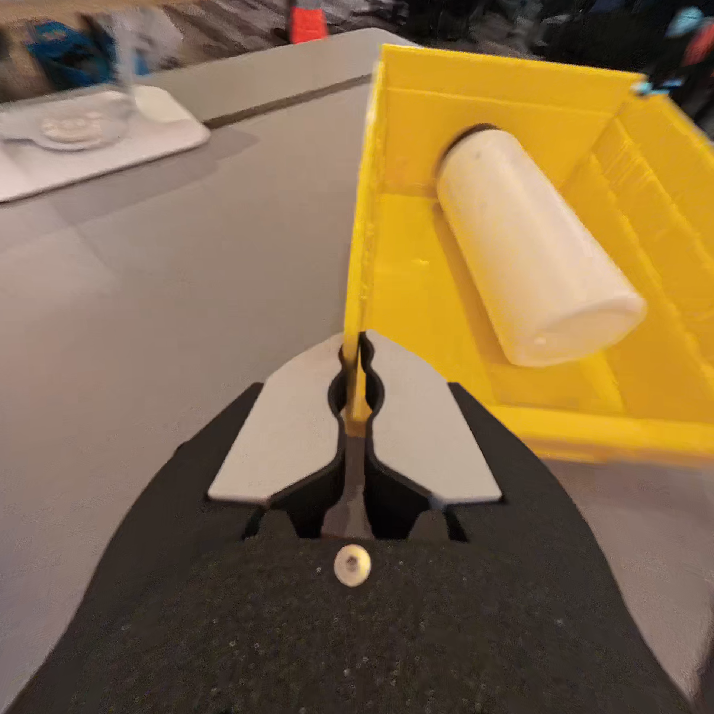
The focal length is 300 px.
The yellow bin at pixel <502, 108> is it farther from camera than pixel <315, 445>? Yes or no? Yes
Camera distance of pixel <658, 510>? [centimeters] Maybe 17.8 centimeters.
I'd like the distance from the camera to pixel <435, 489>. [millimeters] Estimated at 64 millimeters.
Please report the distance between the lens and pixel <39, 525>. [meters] 0.154 meters, roughly.
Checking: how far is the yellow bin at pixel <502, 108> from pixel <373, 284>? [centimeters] 18.8 centimeters or so.
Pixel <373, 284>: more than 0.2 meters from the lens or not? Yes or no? Yes
